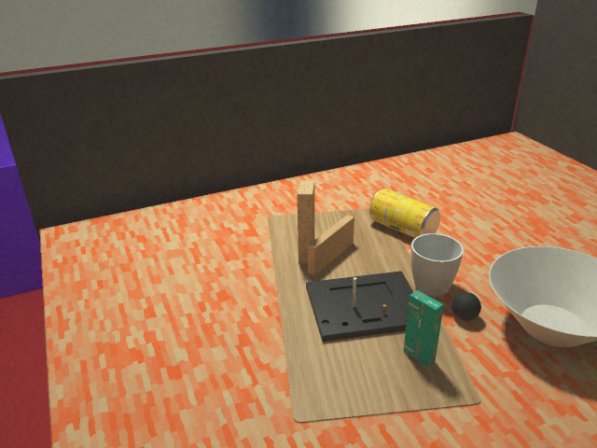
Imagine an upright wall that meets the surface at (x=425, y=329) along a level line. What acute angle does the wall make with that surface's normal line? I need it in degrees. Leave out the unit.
90
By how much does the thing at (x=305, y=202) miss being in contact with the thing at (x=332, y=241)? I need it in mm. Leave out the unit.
8
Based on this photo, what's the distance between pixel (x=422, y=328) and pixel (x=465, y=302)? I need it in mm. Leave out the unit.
118
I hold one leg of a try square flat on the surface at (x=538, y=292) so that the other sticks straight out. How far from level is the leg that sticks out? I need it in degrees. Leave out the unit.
39
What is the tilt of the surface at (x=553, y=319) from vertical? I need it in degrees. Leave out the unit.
90
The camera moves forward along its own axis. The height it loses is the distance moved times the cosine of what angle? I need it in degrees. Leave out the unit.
59
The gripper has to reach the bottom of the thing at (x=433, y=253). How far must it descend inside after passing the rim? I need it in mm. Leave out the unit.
72
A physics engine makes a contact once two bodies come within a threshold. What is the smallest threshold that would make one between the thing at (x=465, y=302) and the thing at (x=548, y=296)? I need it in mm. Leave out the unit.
31
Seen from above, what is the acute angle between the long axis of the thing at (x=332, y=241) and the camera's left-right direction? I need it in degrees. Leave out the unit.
53
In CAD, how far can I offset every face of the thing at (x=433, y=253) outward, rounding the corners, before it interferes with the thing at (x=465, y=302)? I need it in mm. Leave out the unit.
28
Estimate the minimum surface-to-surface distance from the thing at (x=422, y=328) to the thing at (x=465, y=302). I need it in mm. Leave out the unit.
90
